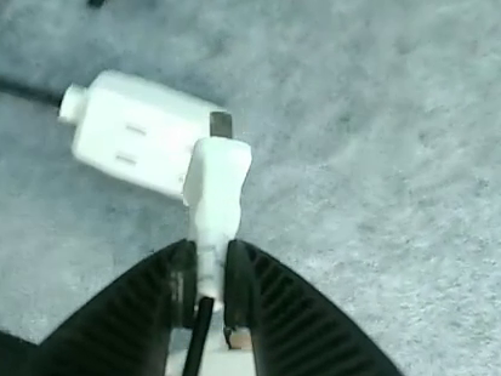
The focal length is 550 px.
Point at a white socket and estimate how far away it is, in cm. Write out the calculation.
Pixel: (134, 134)
Opposite edges: (121, 178), (156, 83)
Size in pixels = sqrt((156 - 121)^2 + (178 - 83)^2) = 101 px
True size ≈ 3.5 cm
Depth = focal length * true size / size in pixels = 550 * 3.5 / 101 = 19.1 cm
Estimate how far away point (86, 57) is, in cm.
18.4
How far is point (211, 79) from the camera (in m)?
0.188
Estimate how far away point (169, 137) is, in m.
0.178
